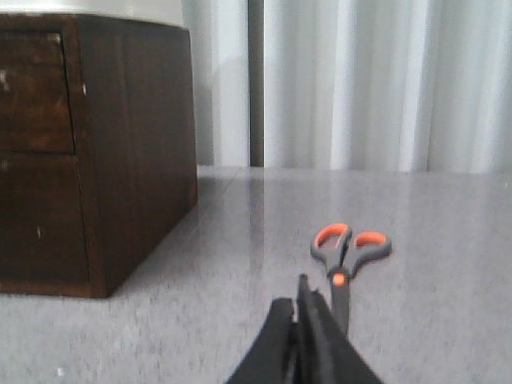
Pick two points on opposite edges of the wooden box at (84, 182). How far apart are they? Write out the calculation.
Physical size ≈ 20.6 cm
Edge pixels: (84, 16), (84, 295)
Apparent size = 295 - 16 = 279 px
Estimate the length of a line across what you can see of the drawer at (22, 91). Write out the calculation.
Physical size ≈ 7.9 cm
Edge pixels: (22, 33), (22, 150)
Apparent size = 150 - 33 = 117 px
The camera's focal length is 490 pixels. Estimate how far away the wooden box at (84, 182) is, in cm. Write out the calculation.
Depth = focal length * physical size / apparent size = 490 * 20.6 / 279 = 36.2 cm
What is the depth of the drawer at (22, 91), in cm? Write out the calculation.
Depth = focal length * physical size / apparent size = 490 * 7.9 / 117 = 33.1 cm
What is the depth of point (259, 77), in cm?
79.0
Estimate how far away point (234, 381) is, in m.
0.078
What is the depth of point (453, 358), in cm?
32.5
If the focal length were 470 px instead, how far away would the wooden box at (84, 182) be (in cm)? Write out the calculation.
Depth = focal length * physical size / apparent size = 470 * 20.6 / 279 = 34.7 cm
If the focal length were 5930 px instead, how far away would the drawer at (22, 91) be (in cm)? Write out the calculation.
Depth = focal length * physical size / apparent size = 5930 * 7.9 / 117 = 400.4 cm
